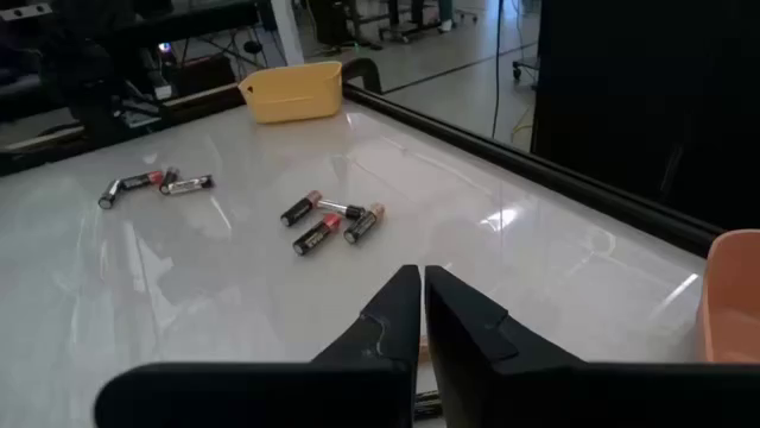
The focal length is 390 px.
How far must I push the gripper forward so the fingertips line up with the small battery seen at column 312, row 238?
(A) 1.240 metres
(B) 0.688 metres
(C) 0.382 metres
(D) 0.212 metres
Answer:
(D)
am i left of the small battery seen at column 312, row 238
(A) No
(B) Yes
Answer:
(A)
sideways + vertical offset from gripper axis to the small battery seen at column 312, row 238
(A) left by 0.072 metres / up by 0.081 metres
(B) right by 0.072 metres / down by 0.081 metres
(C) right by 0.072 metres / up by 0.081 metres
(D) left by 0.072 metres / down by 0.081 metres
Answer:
(D)
